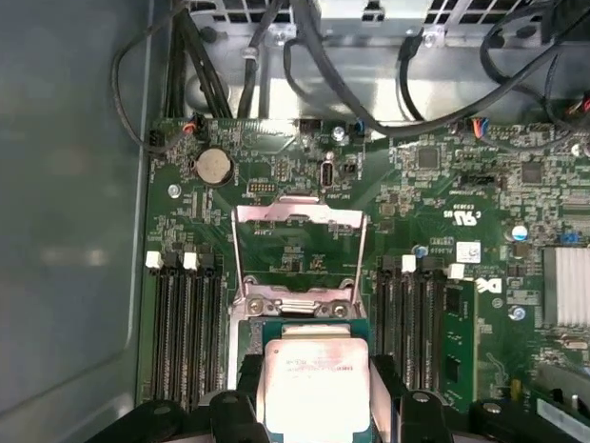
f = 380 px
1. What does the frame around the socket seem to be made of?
It seems to be made of shiny metal.
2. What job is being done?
Installing or removing a CPU
3. distance from pixel (x=471, y=288) to pixel (x=238, y=56)? Report lengths in metres.
They're about 0.195 m apart.
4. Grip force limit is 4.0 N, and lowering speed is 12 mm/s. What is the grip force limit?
The grip force limit is 4.0 N.
5. Depth estimate for the green board at (x=451, y=191), please. Report lengths in metres.
Around 0.213 m.
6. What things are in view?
A green circuit board, a processor held by a gripper, memory slots, a coin battery, black cables, a metal frame and a case wall.
7. Measure the green board at (x=451, y=191) to the spot at (x=299, y=210), straight line. Report lengths in metres.
The distance is about 0.087 m.
